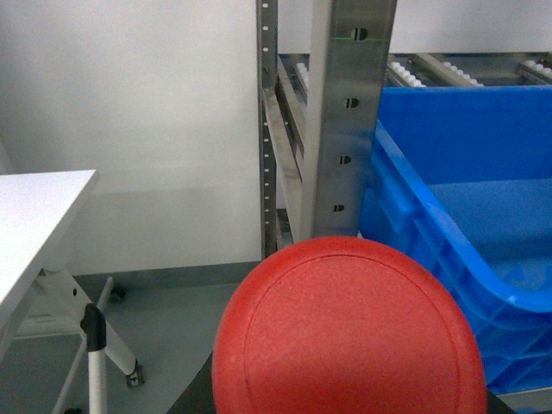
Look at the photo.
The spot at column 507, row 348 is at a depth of 26 cm.
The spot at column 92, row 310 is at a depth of 79 cm.
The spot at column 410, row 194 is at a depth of 30 cm.
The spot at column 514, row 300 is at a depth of 21 cm.
